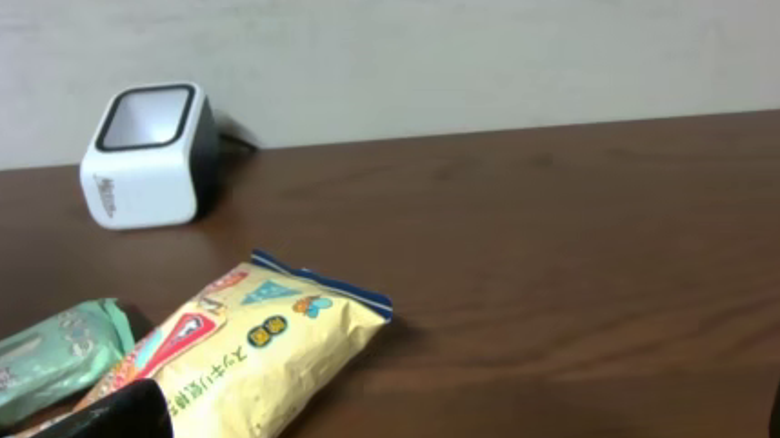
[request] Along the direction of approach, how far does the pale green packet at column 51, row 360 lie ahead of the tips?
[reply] In the gripper's forward direction, the gap from the tips to the pale green packet at column 51, row 360 measures 0.176 metres.
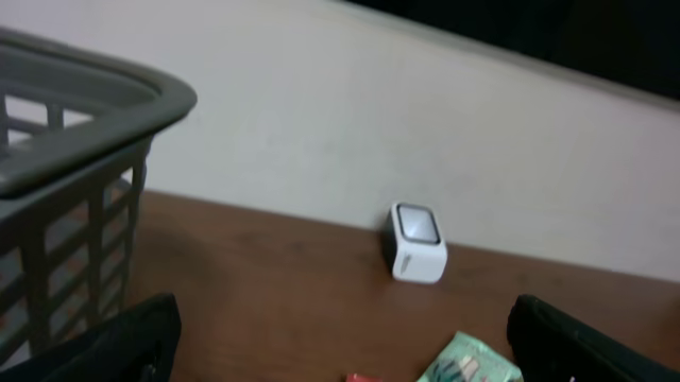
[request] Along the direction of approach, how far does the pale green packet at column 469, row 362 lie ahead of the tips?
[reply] In the gripper's forward direction, the gap from the tips to the pale green packet at column 469, row 362 measures 0.198 metres.
